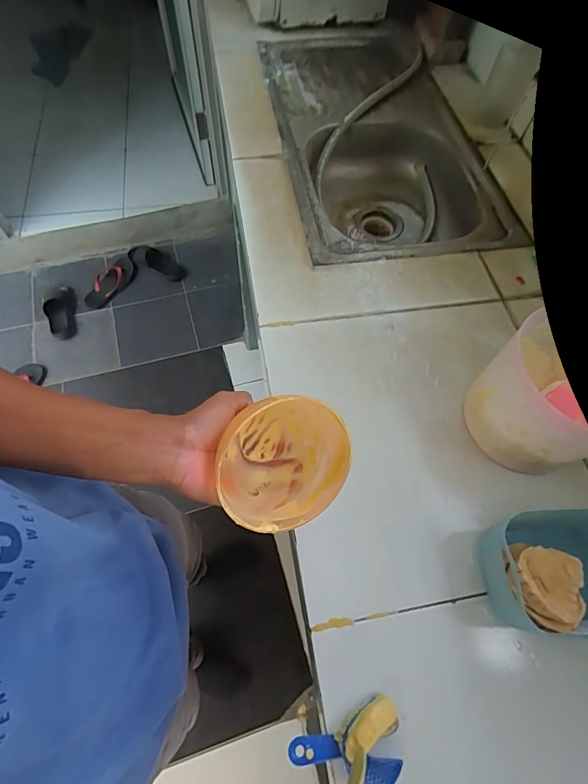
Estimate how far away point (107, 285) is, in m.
1.66
